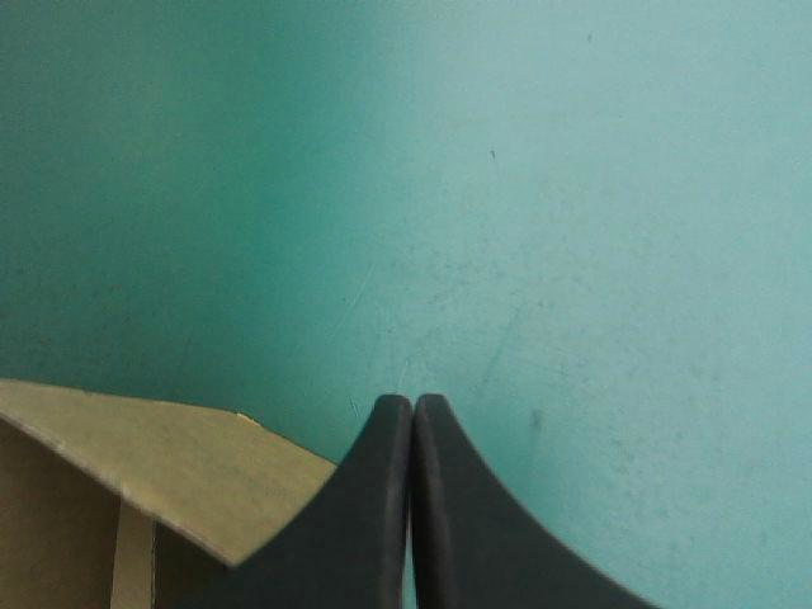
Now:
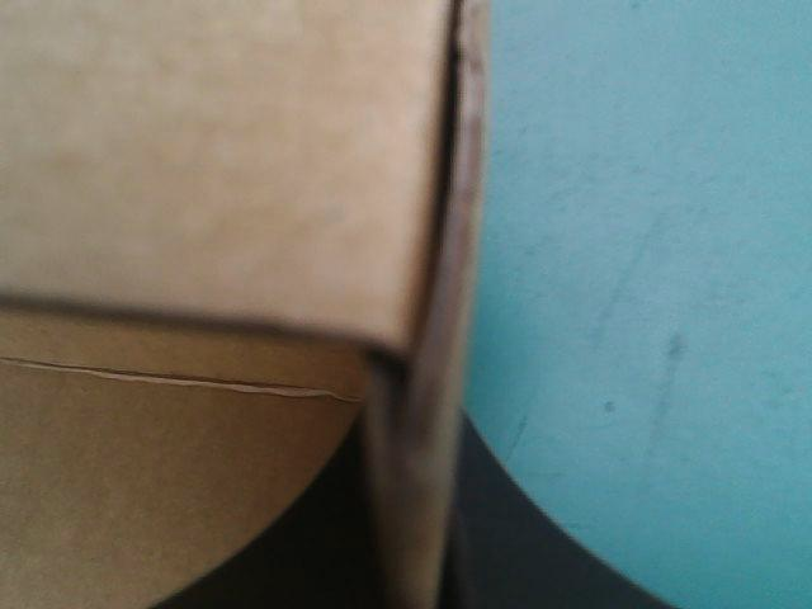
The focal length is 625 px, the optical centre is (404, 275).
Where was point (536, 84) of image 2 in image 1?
[418, 213]
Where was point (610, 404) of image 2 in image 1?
hidden
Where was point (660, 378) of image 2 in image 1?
[526, 447]
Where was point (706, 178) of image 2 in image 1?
[552, 280]
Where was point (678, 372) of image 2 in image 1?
[540, 441]
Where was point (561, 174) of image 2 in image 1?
[439, 280]
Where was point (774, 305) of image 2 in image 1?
[615, 382]
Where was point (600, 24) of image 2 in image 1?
[466, 169]
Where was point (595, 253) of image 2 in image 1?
[468, 342]
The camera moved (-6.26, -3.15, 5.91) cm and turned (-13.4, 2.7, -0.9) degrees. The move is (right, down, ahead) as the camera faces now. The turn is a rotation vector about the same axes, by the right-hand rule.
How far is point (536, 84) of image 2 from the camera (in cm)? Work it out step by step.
Same point in image 1: (418, 213)
Lens distortion: small
With the camera's turn undone = (418, 213) rotated by (13.4, -2.7, 0.9) degrees = (391, 59)
Shift in x = 391 - 536 = -145 px
Pixels from centre = 391 - 404 = -13 px
Depth = (focal length × move right - pixels from centre × move ahead) / shift = (625 × (-6.26) - (-13) × 5.91) / (-145) = (-3912.5 - (-76.83)) / (-145) = -3835.67 / (-145) = 26.5 cm
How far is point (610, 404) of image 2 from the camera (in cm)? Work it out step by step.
Same point in image 1: hidden, so can't triangulate
Estimated depth ≈ 26.5 cm
